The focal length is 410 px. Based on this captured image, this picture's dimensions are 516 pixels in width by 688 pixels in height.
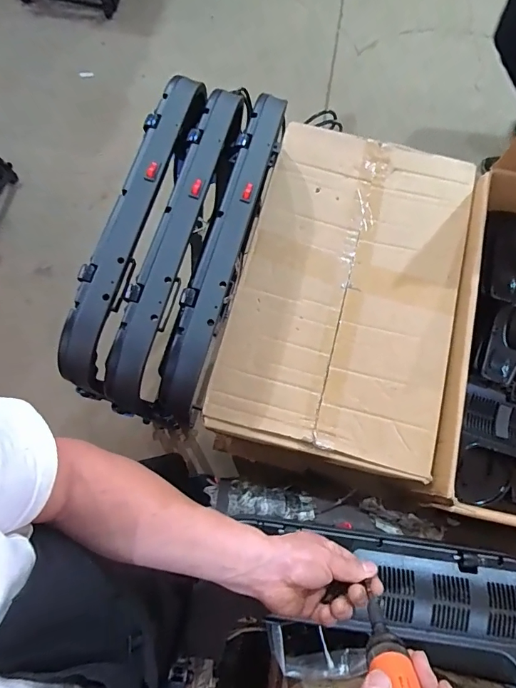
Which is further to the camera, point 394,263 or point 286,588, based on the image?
point 394,263

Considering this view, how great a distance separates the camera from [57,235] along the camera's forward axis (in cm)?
182.6

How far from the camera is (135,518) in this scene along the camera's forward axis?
0.439m

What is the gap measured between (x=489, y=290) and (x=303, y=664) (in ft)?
2.078

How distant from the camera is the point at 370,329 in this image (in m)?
0.637

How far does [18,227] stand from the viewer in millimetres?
1811

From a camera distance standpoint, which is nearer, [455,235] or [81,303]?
[81,303]

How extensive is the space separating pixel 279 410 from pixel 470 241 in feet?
1.324

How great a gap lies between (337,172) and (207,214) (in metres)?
0.291

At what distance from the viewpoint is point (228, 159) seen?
0.555 metres

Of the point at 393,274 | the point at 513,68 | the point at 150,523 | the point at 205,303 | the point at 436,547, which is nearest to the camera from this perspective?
the point at 150,523

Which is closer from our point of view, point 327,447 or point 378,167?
point 327,447

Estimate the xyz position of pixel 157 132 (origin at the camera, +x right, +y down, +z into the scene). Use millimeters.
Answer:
(-137, -290, 562)

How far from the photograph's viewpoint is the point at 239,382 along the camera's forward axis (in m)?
0.611

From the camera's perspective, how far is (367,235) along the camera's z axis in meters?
0.683

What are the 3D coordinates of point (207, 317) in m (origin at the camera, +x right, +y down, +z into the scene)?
(-0.060, -0.032, 0.489)

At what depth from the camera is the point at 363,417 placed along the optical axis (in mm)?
596

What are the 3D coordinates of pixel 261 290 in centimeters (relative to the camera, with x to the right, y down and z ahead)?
(0.5, -8.4, 65.0)

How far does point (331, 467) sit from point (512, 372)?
34.5 cm

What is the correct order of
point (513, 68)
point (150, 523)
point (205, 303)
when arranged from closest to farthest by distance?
point (150, 523)
point (205, 303)
point (513, 68)

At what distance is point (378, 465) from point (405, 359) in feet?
0.539

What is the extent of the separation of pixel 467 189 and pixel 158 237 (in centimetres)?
51.3

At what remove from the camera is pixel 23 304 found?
1703mm
